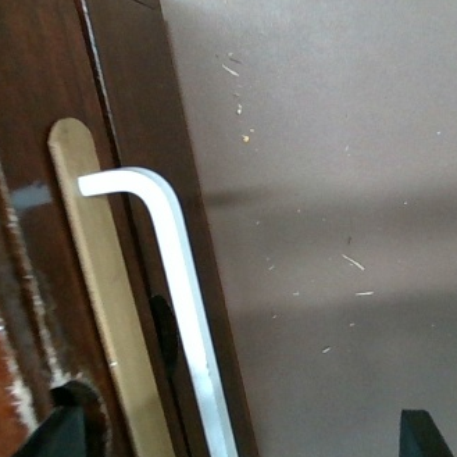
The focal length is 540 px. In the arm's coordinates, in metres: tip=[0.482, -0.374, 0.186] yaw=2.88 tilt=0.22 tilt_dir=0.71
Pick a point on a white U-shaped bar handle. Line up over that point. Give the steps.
White U-shaped bar handle: pixel (184, 286)
Where the gripper would land: (297, 244)
Error right in the image ≈ -0.026 m
Error up in the image ≈ 0.032 m, after correcting for the viewing angle (in raw pixels, the point is below the landing spot)
Image right, in the arm's axes = (cos(yaw), sin(yaw)) = (cos(2.88), sin(2.88)) = (-0.966, 0.259)
Image up, in the arm's axes = (-sin(yaw), cos(yaw)) = (-0.259, -0.966)
Move = error right * image right + error up * image up = -0.026 * (-0.966, 0.259) + 0.032 * (-0.259, -0.966) = (0.017, -0.038) m
Target = tip + move = (0.482, -0.374) + (0.017, -0.038) = (0.499, -0.412) m
Length of the move = sqrt(0.017^2 + (-0.038)^2) = 0.042 m
Lined up to begin with (within 0.02 m)? 0.042 >= 0.02, so no
